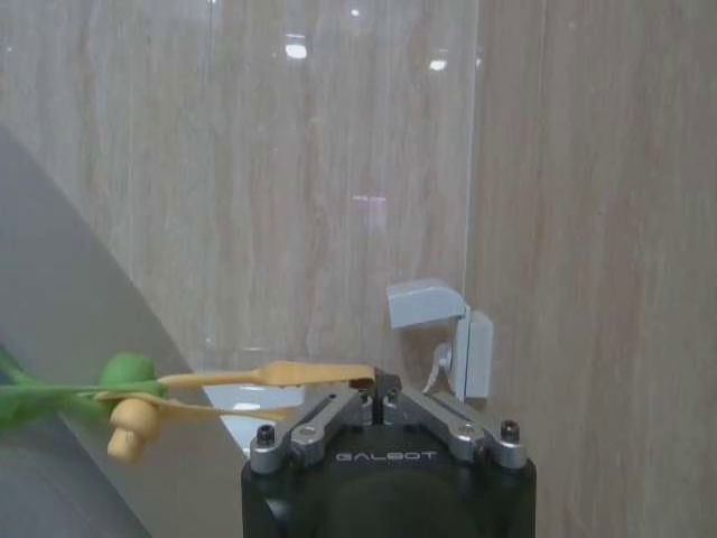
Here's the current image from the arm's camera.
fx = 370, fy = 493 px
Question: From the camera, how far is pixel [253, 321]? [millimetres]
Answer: 685

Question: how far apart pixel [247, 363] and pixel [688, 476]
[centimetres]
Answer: 63.5

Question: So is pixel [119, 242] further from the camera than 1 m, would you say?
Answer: No.

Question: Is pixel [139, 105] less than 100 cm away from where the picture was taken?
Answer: Yes.

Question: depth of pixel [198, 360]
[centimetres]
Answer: 68.5

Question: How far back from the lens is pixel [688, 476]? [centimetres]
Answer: 20.7

